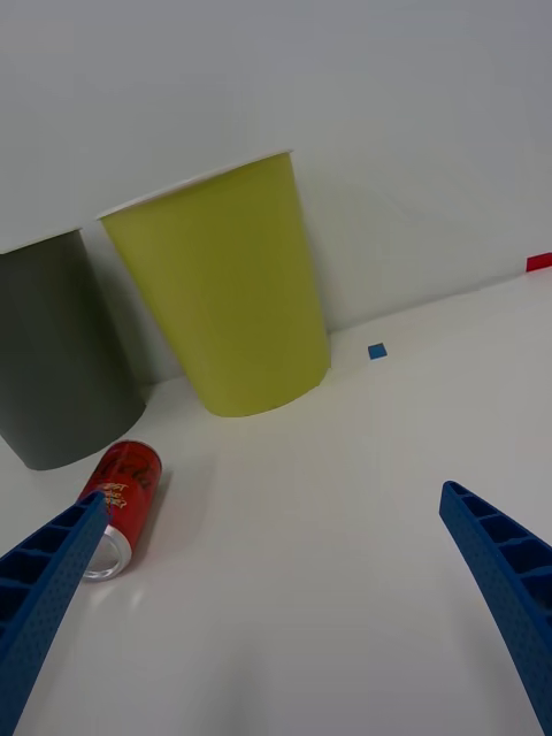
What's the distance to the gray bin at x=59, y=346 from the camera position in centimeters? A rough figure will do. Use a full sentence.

The distance between the lens and the gray bin at x=59, y=346 is 47 centimeters.

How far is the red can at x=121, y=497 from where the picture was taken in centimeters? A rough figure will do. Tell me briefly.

The depth of the red can at x=121, y=497 is 33 centimeters.

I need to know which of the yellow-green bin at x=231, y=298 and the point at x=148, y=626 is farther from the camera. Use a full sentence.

Comparing the point at x=148, y=626 and the yellow-green bin at x=231, y=298, the more distant object is the yellow-green bin at x=231, y=298.

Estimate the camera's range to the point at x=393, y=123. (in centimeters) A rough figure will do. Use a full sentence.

The photo places the point at x=393, y=123 at a depth of 50 centimeters.

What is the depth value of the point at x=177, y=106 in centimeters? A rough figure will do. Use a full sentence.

From the viewpoint of this photo, the point at x=177, y=106 is 49 centimeters away.

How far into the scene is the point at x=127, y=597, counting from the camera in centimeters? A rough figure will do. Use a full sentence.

The z-distance from the camera to the point at x=127, y=597 is 30 centimeters.

